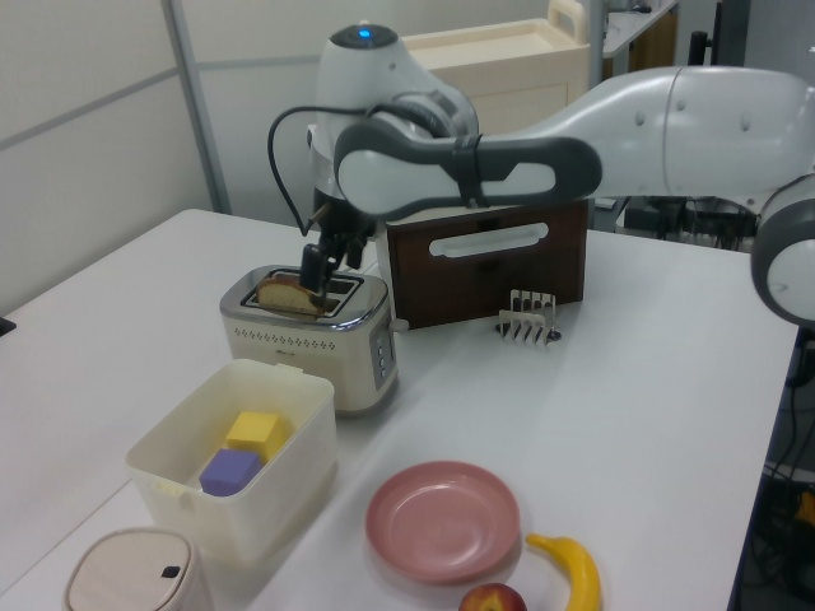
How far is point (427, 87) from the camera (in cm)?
77.9
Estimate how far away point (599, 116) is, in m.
0.653
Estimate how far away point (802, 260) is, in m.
0.573
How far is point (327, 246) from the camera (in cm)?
93.1
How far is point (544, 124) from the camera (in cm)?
67.0
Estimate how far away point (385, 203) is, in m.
0.732
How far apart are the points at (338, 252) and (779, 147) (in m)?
0.515
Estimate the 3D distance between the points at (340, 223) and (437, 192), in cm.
22.4
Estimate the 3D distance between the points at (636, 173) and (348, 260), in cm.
48.1
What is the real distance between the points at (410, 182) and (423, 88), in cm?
12.3
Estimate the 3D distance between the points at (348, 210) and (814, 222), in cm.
49.3
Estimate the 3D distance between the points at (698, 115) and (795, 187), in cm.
9.8
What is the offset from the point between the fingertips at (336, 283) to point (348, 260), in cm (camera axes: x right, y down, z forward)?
1.3, -3.2, 2.7
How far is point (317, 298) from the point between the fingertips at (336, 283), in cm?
6.0
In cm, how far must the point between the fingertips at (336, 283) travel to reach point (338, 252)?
8.2
